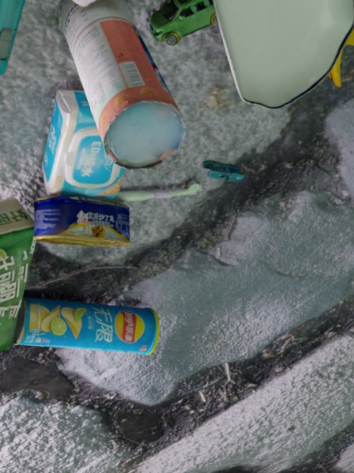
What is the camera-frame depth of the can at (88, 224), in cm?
81.5
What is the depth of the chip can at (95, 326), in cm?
98.3
